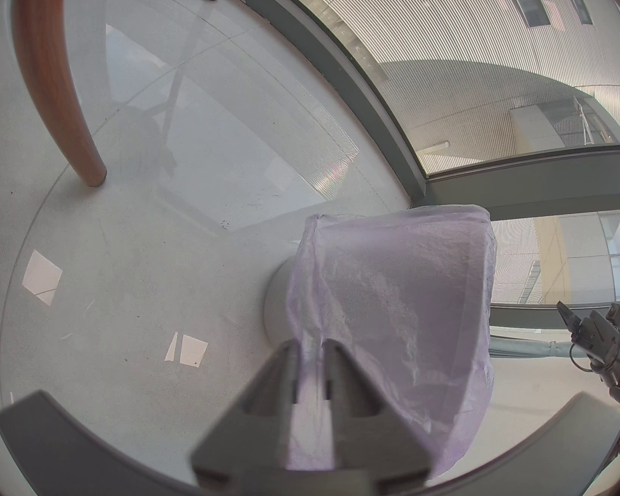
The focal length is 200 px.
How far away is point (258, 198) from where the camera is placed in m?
0.263

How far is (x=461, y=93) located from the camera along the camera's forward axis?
0.326 m

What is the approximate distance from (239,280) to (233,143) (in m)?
0.185

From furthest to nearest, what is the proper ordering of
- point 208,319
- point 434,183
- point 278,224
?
point 434,183, point 278,224, point 208,319

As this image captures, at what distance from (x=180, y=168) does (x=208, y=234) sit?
8.6 centimetres

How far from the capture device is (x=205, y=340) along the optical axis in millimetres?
208

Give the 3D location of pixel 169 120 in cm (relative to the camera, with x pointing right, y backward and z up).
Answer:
(-17.2, -18.1, 15.6)

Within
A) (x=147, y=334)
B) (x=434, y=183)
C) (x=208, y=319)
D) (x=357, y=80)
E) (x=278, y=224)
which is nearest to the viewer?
(x=147, y=334)

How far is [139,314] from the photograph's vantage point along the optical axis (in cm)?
16.2

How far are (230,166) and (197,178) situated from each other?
0.047 metres

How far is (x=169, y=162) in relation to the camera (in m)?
0.186

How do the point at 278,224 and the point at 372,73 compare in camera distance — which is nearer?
the point at 278,224

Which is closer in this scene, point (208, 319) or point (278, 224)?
point (208, 319)

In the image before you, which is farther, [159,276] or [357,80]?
[357,80]

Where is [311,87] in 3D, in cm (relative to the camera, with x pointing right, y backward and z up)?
(0.5, -33.8, 33.3)

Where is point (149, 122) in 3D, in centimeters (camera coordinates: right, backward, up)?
(-19.0, -16.5, 14.8)

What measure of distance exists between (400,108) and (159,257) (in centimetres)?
62.2

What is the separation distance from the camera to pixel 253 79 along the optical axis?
255 millimetres

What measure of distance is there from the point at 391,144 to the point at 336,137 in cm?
19.2

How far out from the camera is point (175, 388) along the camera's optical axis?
0.176 m

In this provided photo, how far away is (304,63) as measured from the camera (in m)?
0.328

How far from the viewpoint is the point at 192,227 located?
206 millimetres
